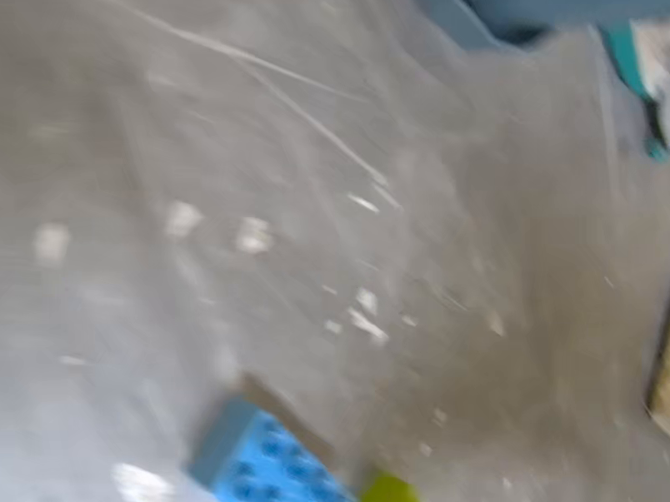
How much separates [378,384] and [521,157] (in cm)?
14.2

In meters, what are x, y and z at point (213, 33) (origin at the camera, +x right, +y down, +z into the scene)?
(-0.041, -0.065, 0.183)

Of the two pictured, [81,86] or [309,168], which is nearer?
[81,86]

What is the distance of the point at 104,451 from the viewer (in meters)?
0.161

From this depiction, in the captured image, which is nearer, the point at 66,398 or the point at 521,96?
the point at 66,398

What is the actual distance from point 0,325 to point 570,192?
31.9cm

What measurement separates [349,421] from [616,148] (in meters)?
0.262

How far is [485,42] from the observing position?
26.1 centimetres

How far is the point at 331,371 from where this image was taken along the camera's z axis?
231mm

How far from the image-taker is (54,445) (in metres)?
0.149

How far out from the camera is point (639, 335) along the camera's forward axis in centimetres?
45.4

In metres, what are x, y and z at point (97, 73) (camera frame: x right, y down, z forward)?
(-0.069, -0.048, 0.155)

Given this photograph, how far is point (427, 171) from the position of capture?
266 millimetres

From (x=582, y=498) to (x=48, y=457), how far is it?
380 millimetres

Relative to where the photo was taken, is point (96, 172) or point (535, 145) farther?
point (535, 145)

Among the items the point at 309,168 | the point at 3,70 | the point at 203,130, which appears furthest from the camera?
the point at 309,168

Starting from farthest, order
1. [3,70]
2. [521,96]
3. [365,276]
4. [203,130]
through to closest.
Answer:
[521,96] > [365,276] > [203,130] > [3,70]

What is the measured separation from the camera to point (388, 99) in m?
0.244

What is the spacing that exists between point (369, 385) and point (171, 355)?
10.1cm

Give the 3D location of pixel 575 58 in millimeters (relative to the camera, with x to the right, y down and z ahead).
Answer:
(128, -98, 351)

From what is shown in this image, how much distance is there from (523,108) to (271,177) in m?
0.169

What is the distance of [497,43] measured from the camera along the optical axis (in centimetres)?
25.9

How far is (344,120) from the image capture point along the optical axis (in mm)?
227
